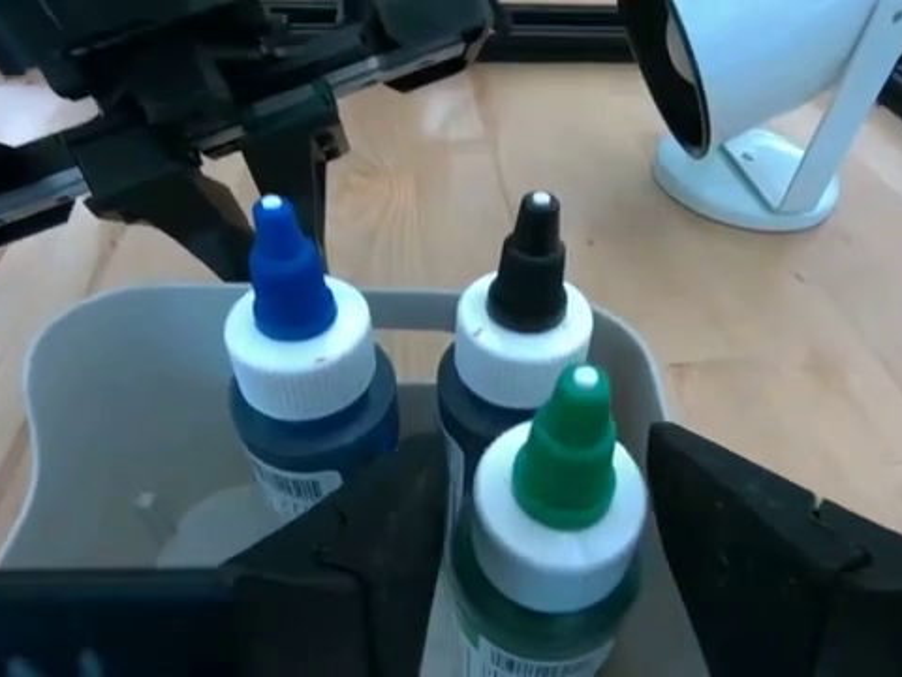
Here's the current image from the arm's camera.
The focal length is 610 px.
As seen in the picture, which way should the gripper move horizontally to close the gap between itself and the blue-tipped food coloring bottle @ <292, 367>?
left
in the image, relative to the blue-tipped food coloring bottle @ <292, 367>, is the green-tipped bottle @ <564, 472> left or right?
right
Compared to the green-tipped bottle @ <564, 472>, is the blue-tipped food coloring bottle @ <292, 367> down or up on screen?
up
